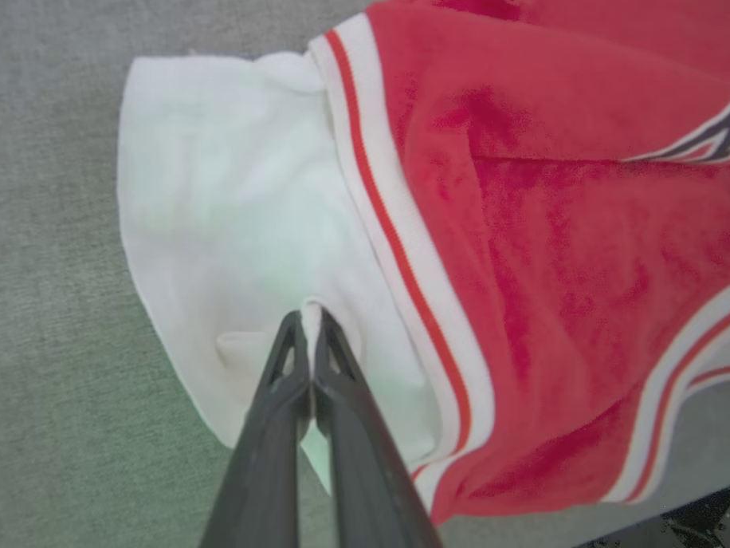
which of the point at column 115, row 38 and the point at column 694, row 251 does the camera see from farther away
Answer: point at column 694, row 251
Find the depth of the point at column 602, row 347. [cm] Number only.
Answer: 14.3
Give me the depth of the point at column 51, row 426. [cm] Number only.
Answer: 10.2
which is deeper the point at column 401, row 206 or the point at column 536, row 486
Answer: point at column 536, row 486
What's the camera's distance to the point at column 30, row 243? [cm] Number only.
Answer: 9.9
